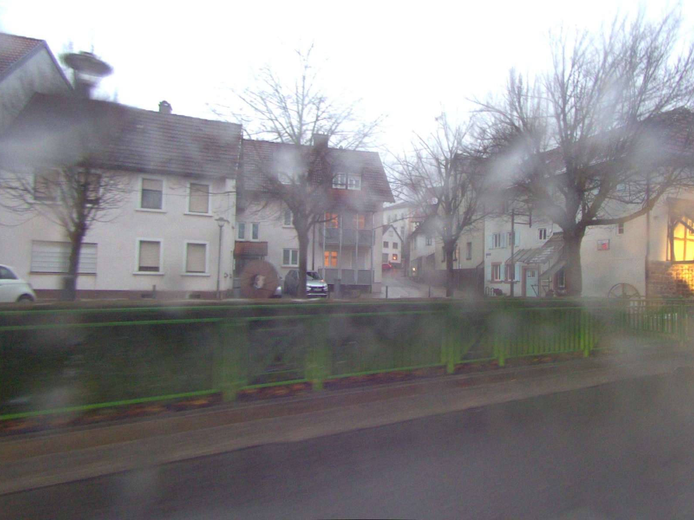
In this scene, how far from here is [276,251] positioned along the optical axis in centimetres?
3031

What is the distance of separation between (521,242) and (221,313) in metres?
26.8

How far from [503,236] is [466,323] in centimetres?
2541

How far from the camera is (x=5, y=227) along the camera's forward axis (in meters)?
19.3

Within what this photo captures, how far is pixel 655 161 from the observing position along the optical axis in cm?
971

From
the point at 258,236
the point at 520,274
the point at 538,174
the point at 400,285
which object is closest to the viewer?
the point at 400,285

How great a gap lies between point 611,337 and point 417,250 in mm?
49529

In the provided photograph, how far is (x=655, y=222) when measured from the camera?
1995 centimetres

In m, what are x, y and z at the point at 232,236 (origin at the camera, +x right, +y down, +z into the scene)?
(-7.41, -1.47, 28.22)

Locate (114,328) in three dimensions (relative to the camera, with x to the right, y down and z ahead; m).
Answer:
(-2.12, 0.60, 4.02)

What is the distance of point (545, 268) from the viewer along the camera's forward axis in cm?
2460

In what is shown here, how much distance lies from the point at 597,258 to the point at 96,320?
952 inches

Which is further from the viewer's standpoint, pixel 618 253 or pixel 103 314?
pixel 618 253

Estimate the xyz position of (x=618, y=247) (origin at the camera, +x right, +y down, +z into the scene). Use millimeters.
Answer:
(13902, -615, 21197)

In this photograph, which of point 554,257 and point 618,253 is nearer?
point 618,253

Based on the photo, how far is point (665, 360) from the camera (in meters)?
7.04

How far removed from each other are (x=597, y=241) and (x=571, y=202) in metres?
13.7

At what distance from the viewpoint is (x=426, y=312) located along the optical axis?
5.85m

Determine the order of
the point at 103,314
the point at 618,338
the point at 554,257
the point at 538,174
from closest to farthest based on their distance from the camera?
1. the point at 103,314
2. the point at 618,338
3. the point at 538,174
4. the point at 554,257

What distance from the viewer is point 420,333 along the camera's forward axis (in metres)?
5.79

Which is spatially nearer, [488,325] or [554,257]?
[488,325]

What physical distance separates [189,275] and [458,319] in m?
18.3

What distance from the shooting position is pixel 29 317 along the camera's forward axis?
3757 millimetres
